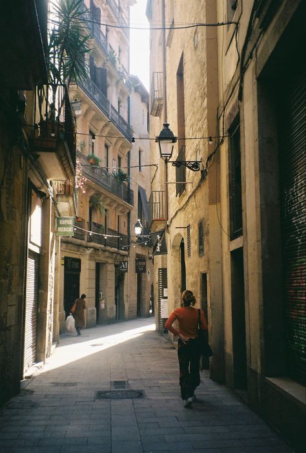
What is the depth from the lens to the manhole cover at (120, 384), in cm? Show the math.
Opposite edges: (110, 384), (128, 384)
Physical span across the view ~ 30.7 cm
Apparent span = 128 - 110 = 18 px
Focal length ~ 500 px
Distance from the camera = focal length * physical span / apparent span = 500 * 30.7 / 18 = 852.8 cm
